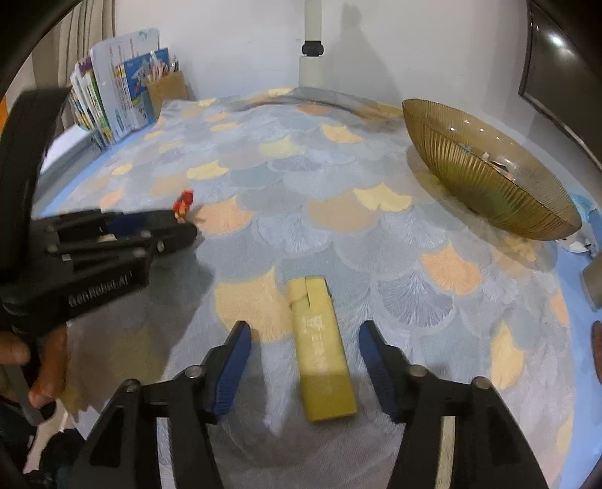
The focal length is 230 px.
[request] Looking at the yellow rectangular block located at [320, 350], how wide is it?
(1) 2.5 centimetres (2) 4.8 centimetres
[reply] 1
